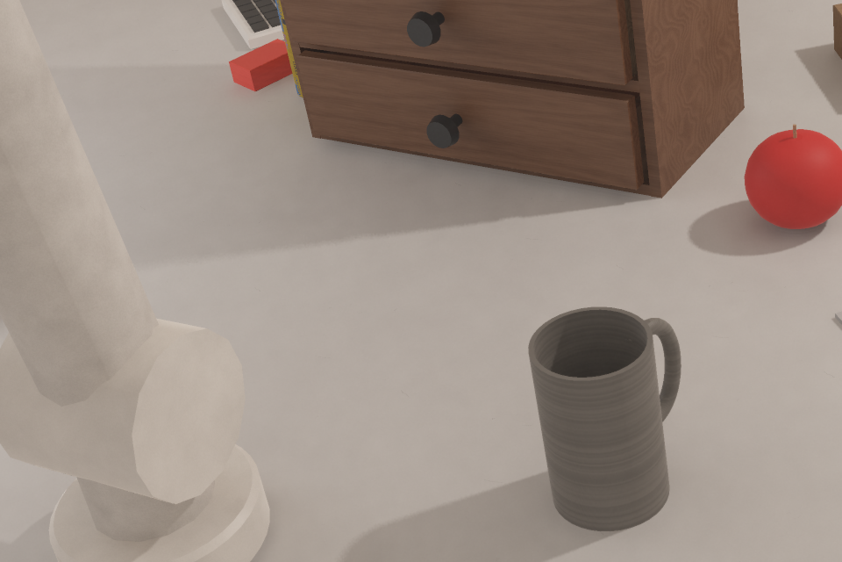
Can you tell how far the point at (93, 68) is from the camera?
Approximately 1.61 m.

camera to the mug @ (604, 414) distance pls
Approximately 0.85 m.

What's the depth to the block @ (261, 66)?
Approximately 1.49 m.

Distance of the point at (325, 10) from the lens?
Approximately 1.28 m.

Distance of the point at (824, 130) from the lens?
Approximately 1.25 m.

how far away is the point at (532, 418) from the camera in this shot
Approximately 1.00 m.

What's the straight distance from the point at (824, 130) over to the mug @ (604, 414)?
Approximately 0.49 m.

